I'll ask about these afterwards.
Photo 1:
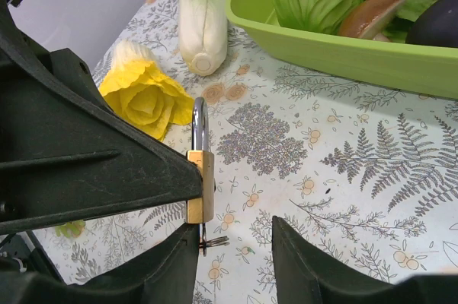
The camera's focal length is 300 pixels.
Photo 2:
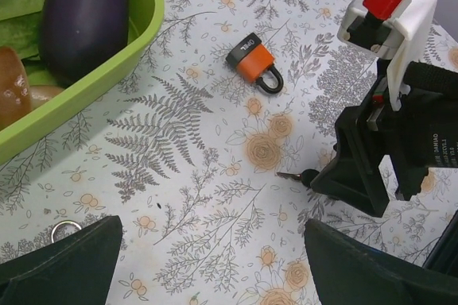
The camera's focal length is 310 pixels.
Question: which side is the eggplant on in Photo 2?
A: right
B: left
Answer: B: left

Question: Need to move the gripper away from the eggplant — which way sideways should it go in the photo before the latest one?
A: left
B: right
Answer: A: left

